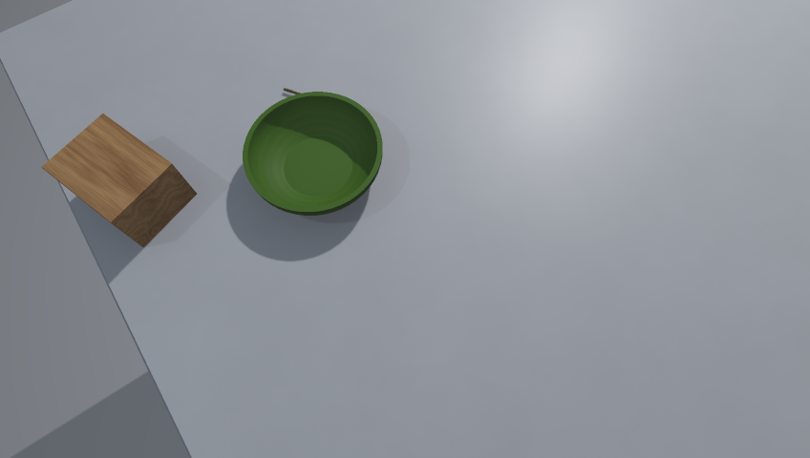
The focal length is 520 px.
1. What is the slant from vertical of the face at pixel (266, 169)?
53 degrees
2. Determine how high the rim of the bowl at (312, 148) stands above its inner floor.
2.9 cm
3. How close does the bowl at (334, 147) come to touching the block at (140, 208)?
5.2 cm
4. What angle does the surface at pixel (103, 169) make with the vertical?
90 degrees
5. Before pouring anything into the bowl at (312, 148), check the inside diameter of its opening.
11.3 cm
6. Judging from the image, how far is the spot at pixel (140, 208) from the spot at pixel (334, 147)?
17.4 cm
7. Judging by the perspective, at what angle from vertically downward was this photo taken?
23 degrees
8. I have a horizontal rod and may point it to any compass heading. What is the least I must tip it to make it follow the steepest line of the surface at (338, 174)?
0 degrees
